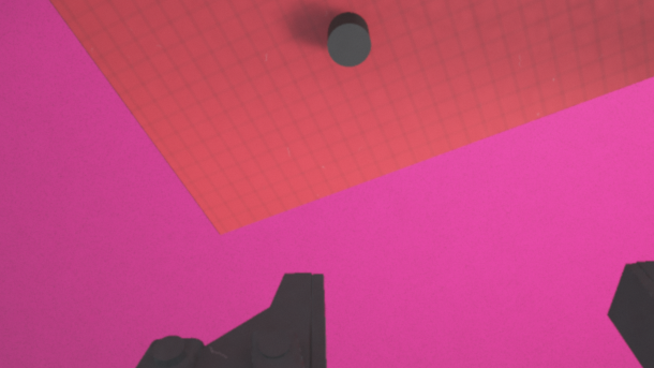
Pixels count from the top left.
**What is the true 3D distance from the cap near column 348, row 40 to pixel column 303, row 147?**
4.2 inches

**As seen in the photo, which lies farther from the camera: pixel column 309, row 233 or the cap near column 348, row 40?**
pixel column 309, row 233

**What's the range from the camera to pixel column 361, row 101?**
15.2 inches

**What's the range from the camera to pixel column 606, row 108?**
54.4 inches

**Pixel column 76, row 120 vs pixel column 332, row 259, which is nearer the lens?**
pixel column 76, row 120

**Calculate the distance from pixel column 332, row 259 to pixel column 606, row 108.**
37.0 inches

